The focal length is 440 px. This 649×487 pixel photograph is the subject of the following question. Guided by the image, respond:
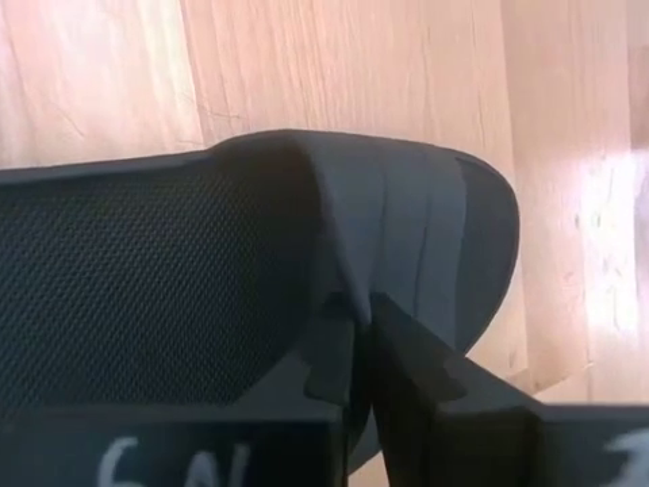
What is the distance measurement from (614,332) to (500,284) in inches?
4.78

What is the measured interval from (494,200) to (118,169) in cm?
13.6

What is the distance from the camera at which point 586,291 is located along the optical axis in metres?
0.238

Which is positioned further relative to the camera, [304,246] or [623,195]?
[623,195]

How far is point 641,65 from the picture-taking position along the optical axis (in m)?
0.243

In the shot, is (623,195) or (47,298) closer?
(47,298)

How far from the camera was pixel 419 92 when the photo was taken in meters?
0.182

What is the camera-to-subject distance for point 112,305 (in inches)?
4.62

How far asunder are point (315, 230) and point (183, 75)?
67mm

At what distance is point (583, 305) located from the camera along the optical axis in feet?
0.782

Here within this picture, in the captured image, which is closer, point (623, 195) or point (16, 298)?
point (16, 298)

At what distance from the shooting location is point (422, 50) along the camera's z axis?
7.12 inches

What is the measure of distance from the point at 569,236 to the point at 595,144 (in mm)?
51

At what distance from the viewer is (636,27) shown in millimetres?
238

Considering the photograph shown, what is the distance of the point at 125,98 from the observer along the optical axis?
0.136m

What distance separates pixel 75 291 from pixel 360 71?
0.125 metres

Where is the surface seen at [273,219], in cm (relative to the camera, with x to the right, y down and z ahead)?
(-1.5, -0.7, 13.2)

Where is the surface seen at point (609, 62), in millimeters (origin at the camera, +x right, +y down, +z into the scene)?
(151, -96, 231)

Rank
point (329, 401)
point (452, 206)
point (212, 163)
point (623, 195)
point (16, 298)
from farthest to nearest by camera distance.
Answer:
point (623, 195), point (452, 206), point (212, 163), point (16, 298), point (329, 401)

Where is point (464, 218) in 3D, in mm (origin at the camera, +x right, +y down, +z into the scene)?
(51, -9, 161)

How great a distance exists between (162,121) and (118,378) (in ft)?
0.260

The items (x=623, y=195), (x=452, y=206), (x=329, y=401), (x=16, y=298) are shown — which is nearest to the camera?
(x=329, y=401)

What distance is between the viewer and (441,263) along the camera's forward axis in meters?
0.152
